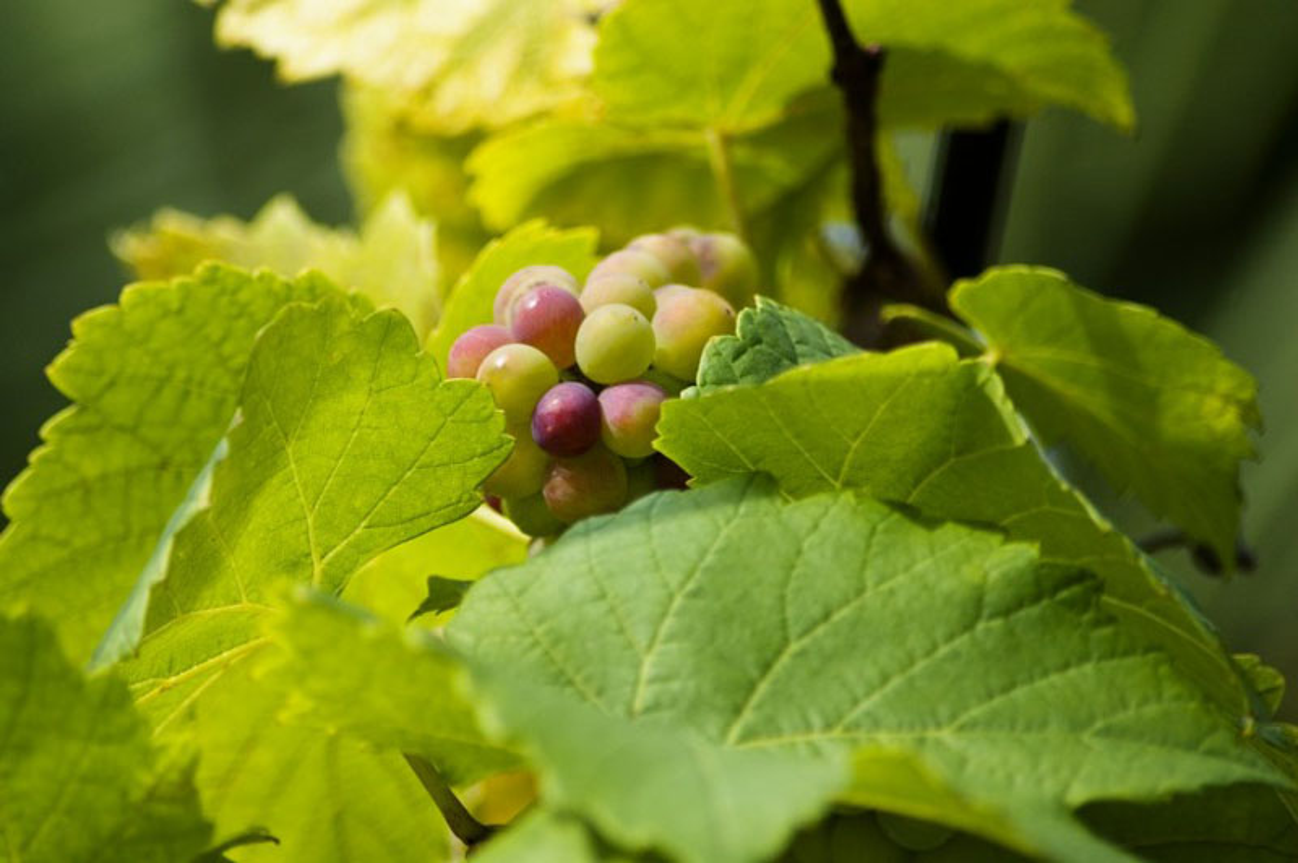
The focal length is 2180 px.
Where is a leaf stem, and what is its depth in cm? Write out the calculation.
Pixel: (726, 180)
Endpoints: (713, 128), (743, 240)
Size in the image = sqrt((743 - 713)^2 + (240 - 128)^2) = 116 px
True size ≈ 2.3 cm
Depth = focal length * true size / size in the image = 2180 * 2.3 / 116 = 43.2 cm
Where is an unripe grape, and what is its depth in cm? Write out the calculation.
Pixel: (688, 330)
Endpoints: (662, 369), (713, 294)
Size in the image = sqrt((713 - 662)^2 + (369 - 294)^2) = 91 px
True size ≈ 1.3 cm
Depth = focal length * true size / size in the image = 2180 * 1.3 / 91 = 31.1 cm
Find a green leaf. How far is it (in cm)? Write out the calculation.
Pixel: (940, 474)
Endpoints: (672, 401), (1261, 717)
Size in the image = sqrt((1261 - 672)^2 + (717 - 401)^2) = 668 px
True size ≈ 9.3 cm
Depth = focal length * true size / size in the image = 2180 * 9.3 / 668 = 30.4 cm
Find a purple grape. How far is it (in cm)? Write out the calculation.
Pixel: (586, 485)
Endpoints: (545, 503), (625, 467)
Size in the image = sqrt((625 - 545)^2 + (503 - 467)^2) = 88 px
True size ≈ 1.3 cm
Depth = focal length * true size / size in the image = 2180 * 1.3 / 88 = 32.2 cm
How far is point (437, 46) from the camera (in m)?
0.45
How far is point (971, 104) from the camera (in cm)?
43.9
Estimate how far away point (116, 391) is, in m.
0.34
